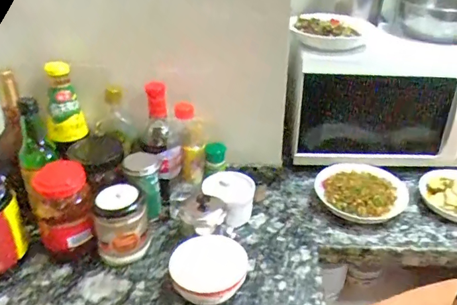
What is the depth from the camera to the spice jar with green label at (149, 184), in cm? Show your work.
Opposite edges: (125, 157), (158, 218)
Physical size across the view ≈ 13.1 cm
Apparent size = sqrt((158 - 125)^2 + (218 - 157)^2) = 69 px
Focal length ≈ 430 px
Depth = focal length * physical size / apparent size = 430 * 13.1 / 69 = 81.6 cm
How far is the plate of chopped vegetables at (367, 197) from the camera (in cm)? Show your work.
Opposite edges: (315, 192), (408, 192)
Physical size across the view ≈ 20.2 cm
Apparent size = 408 - 315 = 93 px
Depth = focal length * physical size / apparent size = 430 * 20.2 / 93 = 93.4 cm
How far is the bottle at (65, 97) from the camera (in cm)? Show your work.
Opposite edges: (63, 61), (67, 142)
Physical size across the view ≈ 14.7 cm
Apparent size = sqrt((67 - 63)^2 + (142 - 61)^2) = 81 px
Depth = focal length * physical size / apparent size = 430 * 14.7 / 81 = 78.0 cm
